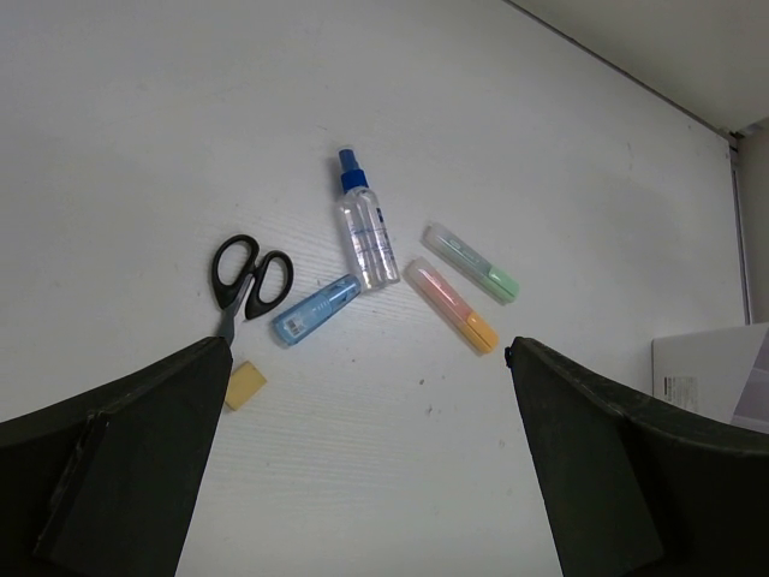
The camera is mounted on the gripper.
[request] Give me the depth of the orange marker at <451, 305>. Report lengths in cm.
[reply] ~44.9 centimeters
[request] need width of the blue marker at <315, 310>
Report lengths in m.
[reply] ~0.025 meters
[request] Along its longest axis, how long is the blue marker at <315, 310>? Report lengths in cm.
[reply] ~8.5 centimeters
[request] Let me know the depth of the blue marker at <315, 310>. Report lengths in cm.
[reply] ~38.4 centimeters
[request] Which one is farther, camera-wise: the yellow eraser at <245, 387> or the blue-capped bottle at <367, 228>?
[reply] the blue-capped bottle
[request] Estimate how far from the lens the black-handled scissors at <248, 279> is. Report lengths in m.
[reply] ~0.372 meters
